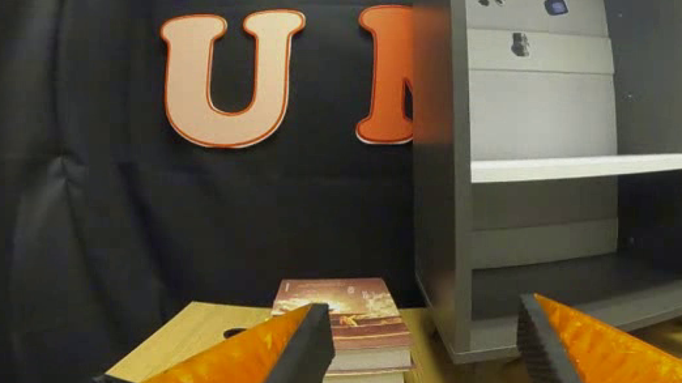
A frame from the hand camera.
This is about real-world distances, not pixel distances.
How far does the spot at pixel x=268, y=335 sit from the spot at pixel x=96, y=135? Just about 863 mm.
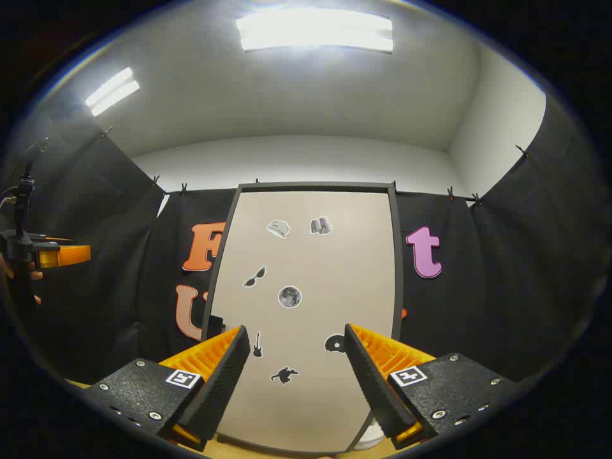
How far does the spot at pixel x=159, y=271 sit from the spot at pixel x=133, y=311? Just about 265 mm.
